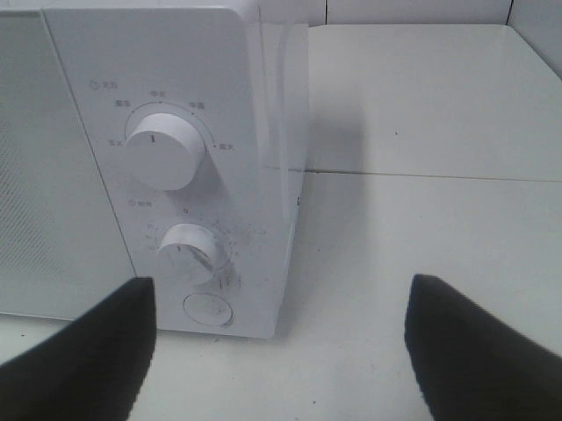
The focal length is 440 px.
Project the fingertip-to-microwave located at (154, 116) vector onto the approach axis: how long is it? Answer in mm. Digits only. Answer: 119
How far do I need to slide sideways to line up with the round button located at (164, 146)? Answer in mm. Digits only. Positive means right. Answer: -54
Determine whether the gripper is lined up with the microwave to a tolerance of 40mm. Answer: No.
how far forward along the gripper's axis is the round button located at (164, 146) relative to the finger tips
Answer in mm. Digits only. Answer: 107
